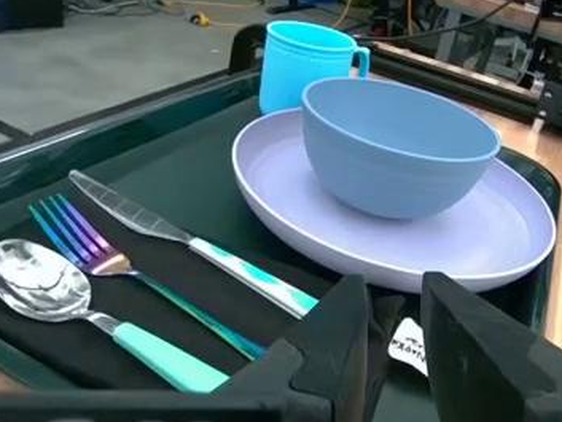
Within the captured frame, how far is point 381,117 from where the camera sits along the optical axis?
0.44 meters

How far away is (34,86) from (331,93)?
265.7 cm

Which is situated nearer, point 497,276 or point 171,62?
point 497,276

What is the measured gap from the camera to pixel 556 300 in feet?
1.16

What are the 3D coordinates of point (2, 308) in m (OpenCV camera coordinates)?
(-0.135, 0.048, 0.272)

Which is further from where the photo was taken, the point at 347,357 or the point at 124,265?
the point at 124,265

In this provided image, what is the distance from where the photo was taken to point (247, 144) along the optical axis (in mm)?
405

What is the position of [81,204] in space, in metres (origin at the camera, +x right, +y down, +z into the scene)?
(-0.130, -0.004, 0.363)

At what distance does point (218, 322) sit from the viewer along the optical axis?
0.28m

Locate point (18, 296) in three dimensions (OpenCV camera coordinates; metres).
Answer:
(-0.129, 0.043, 0.277)

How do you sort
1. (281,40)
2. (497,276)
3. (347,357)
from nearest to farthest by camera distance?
(347,357) → (497,276) → (281,40)

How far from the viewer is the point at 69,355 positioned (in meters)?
0.25

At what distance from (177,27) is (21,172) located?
152.49 inches

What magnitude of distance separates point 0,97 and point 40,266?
2.59 m

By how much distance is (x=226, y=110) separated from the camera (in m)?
0.54

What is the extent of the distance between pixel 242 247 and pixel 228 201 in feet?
0.19

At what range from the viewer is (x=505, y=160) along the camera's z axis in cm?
50.7

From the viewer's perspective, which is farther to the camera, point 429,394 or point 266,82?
point 266,82

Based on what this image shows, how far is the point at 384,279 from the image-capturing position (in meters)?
0.30

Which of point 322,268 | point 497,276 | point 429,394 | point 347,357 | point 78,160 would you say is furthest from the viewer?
point 78,160

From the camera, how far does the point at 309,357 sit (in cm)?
6.8

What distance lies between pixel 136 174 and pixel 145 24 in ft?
12.59

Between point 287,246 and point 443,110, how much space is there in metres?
0.19
